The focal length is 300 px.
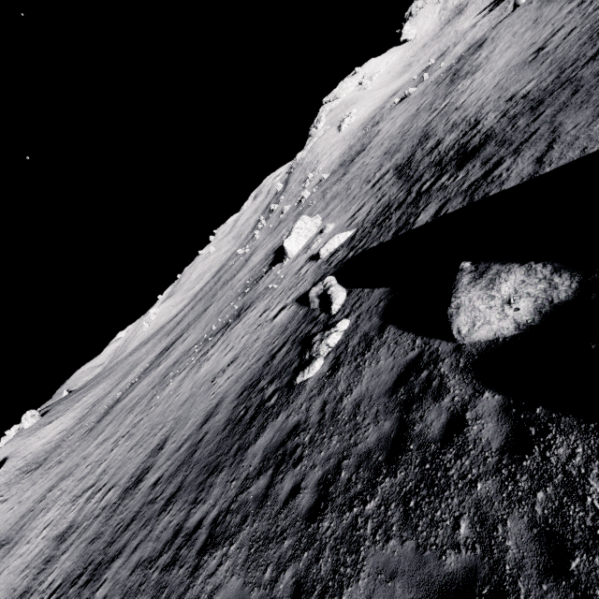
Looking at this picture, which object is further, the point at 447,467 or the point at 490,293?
the point at 490,293

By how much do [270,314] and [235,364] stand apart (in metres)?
4.61

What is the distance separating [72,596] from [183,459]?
611cm

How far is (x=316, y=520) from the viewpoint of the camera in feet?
19.4

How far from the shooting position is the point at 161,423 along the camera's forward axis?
20688mm

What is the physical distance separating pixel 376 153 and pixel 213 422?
39618mm

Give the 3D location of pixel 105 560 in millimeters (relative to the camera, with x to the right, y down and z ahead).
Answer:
(-7812, 10485, 12047)

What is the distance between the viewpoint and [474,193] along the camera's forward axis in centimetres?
1137

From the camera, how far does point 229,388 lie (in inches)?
642

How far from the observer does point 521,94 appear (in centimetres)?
1686

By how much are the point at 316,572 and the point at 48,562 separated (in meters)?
20.7

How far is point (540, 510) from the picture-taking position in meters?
3.50

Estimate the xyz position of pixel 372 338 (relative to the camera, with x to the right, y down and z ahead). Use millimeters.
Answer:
(2233, 1196, 9219)

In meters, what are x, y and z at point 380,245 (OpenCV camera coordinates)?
(4.10, -2.72, 15.16)

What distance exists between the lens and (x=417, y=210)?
49.0 feet

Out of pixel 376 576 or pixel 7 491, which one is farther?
pixel 7 491

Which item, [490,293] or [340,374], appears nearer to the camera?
[490,293]

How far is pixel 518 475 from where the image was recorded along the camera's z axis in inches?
154

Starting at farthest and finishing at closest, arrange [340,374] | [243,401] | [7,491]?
1. [7,491]
2. [243,401]
3. [340,374]

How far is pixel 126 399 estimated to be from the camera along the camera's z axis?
37.9m

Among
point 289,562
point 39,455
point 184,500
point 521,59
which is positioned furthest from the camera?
point 39,455

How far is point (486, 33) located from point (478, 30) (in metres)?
14.9

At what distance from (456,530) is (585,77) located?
680 inches
